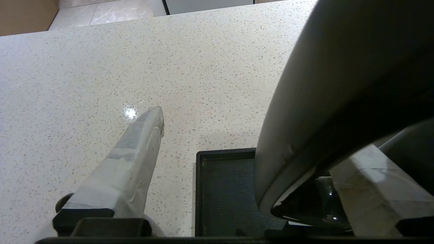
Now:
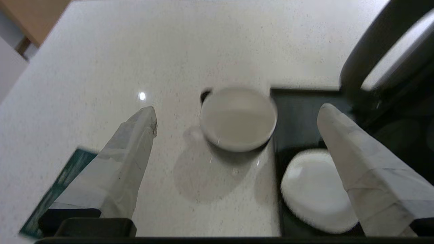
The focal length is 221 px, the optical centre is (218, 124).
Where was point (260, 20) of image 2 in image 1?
[199, 38]
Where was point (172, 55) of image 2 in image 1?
[79, 104]
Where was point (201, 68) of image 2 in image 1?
[114, 119]
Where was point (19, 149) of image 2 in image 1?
out of view
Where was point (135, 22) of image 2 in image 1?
[40, 60]
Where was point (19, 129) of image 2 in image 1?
out of view
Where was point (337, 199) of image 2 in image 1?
out of view
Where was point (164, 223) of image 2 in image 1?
out of view
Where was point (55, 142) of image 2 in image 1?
out of view
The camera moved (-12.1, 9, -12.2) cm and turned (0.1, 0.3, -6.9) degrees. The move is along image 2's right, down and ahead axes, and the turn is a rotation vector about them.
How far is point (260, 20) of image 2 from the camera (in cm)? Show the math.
Same point in image 1: (199, 38)
Lens distortion: small
Without the rotation = (199, 38) rotated by (-0.1, -0.3, 6.9) degrees = (208, 37)
Disparity in x = 208 - 260 = -52 px
Pixels from centre = 208 - 218 = -10 px
Depth = (focal length × move right - pixels from centre × move ahead) / disparity = (221 × (-12.1) - (-10) × (-12.2)) / (-52) = (-2674.1 - 122) / (-52) = -2796.1 / (-52) = 53.8 cm
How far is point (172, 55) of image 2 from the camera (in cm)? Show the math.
Same point in image 1: (79, 104)
Lens distortion: small
Without the rotation = (79, 104) rotated by (-0.1, -0.3, 6.9) degrees = (81, 88)
Disparity in x = 81 - 172 = -91 px
Pixels from centre = 81 - 218 = -137 px
Depth = (focal length × move right - pixels from centre × move ahead) / disparity = (221 × (-12.1) - (-137) × (-12.2)) / (-91) = (-2674.1 - 1671.4) / (-91) = -4345.5 / (-91) = 47.8 cm
